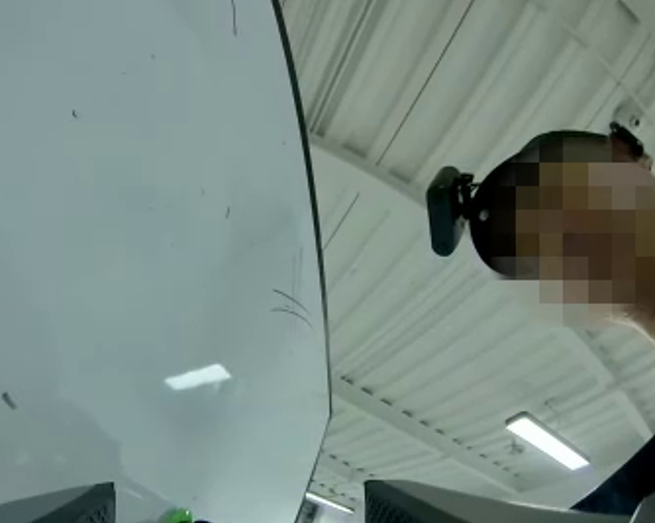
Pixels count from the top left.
[request] Estimate the distance that separates the point at 38,212 and the magnet @ 175,520. Measure in centimeters.
[reply] I get 24.9 cm.
[request] What distance is the point at 179,361 from the camera at, in centimeters?
[reply] Roughly 18.3 cm from the viewpoint.
[request] distance camera the magnet @ 175,520
Measure in centimeters.
[reply] Somewhere near 15.9 cm.
[request] What distance separates the point at 299,502 from the camera, in centimeters?
[reply] 59.9 cm from the camera.
[request] Please report the distance between the lens and the point at 357,351. Measure in centimeters.
[reply] 243.5 cm from the camera.
[request] Need the closer of the point at 38,212 and the point at 100,273 to the camera.
[reply] Should be the point at 38,212.
